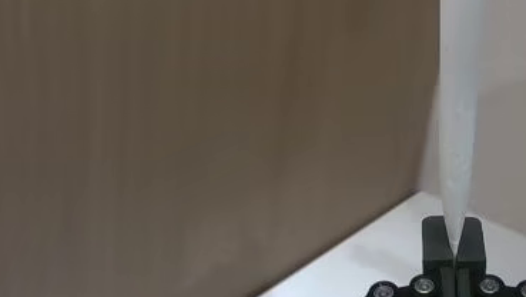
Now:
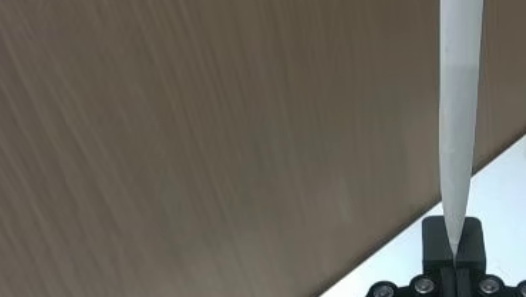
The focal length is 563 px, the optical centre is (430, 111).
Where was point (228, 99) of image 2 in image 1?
[51, 156]
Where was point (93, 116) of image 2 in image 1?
out of view
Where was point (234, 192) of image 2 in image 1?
[27, 265]
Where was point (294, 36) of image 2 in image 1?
[143, 101]
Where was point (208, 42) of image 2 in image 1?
[45, 90]
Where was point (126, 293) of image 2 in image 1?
out of view
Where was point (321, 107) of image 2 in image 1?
[154, 181]
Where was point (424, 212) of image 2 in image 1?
out of view
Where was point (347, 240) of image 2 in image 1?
out of view
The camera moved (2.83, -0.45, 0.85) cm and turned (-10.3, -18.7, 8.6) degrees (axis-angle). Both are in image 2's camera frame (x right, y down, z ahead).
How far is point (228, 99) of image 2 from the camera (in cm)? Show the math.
Same point in image 1: (51, 156)
Lens distortion: too large to triangulate
Depth ≈ 35.4 cm
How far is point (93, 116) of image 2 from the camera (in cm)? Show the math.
Same point in image 1: out of view, so can't triangulate
Depth ≈ 29.5 cm
